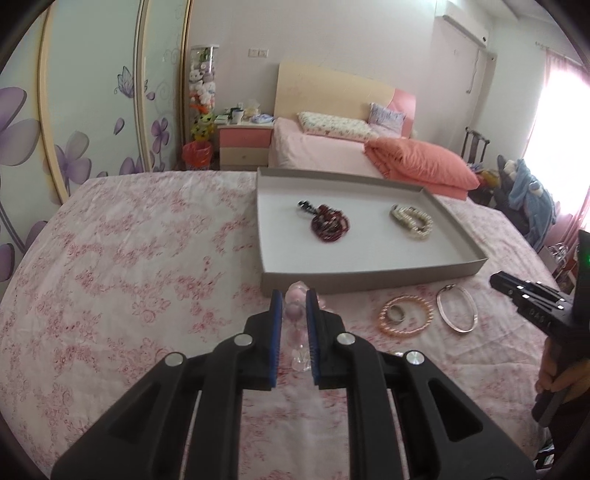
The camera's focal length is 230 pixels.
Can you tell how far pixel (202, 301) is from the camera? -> About 0.188 m.
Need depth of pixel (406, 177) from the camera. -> About 1.123 m.
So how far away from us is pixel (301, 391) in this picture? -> About 0.142 m.
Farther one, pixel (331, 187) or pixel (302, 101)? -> Pixel (302, 101).
